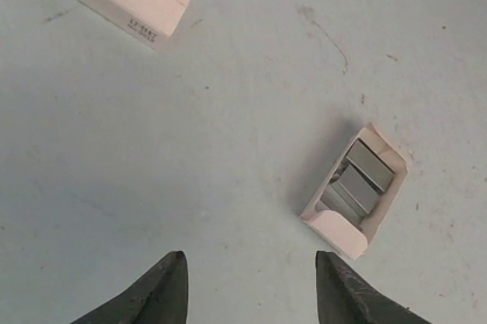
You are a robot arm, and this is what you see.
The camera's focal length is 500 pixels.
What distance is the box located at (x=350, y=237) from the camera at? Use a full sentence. The depth of the box located at (x=350, y=237) is 0.212 metres.
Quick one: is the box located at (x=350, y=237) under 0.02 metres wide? No.
